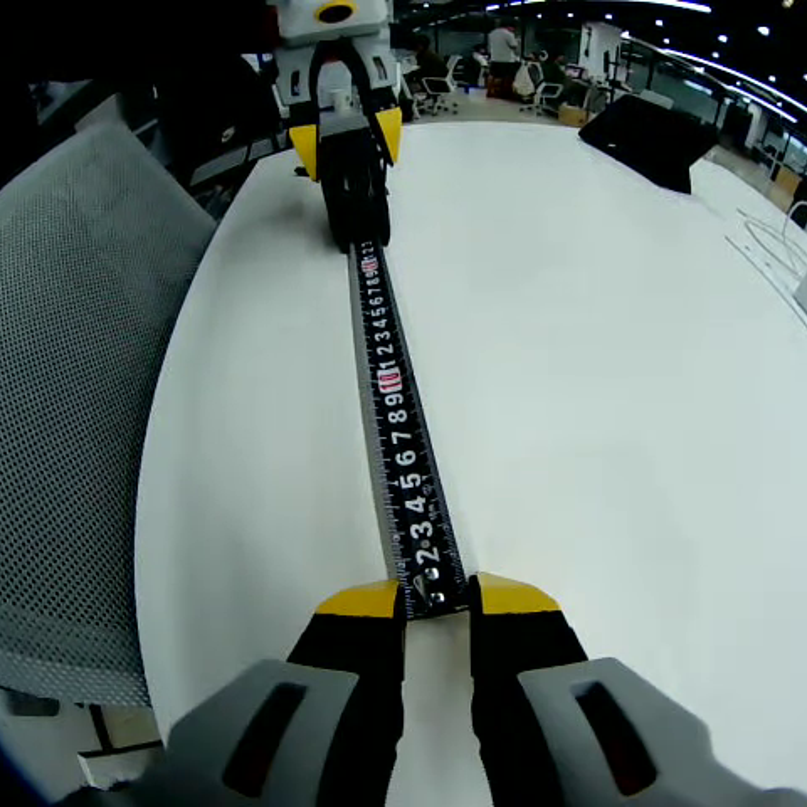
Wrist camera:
* **the tape measure width:** 2.6 cm
* **camera range to the tape measure:** 13.5 cm
